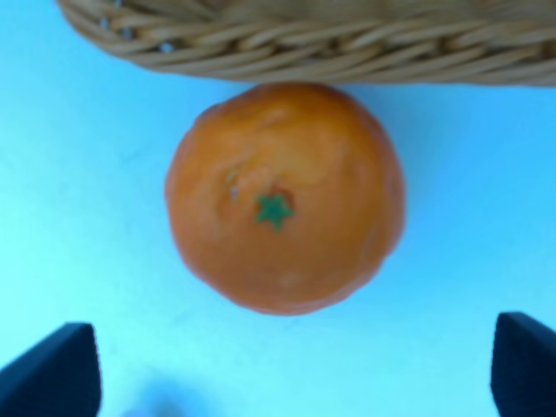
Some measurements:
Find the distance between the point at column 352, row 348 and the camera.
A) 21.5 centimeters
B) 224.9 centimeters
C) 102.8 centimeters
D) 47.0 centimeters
A) 21.5 centimeters
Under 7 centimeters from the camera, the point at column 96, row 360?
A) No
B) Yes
A) No
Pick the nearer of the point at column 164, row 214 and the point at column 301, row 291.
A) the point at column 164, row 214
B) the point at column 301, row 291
B) the point at column 301, row 291
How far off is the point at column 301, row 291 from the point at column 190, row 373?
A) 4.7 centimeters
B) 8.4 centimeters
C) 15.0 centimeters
B) 8.4 centimeters
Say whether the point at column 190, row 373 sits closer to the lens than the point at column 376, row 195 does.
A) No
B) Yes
A) No
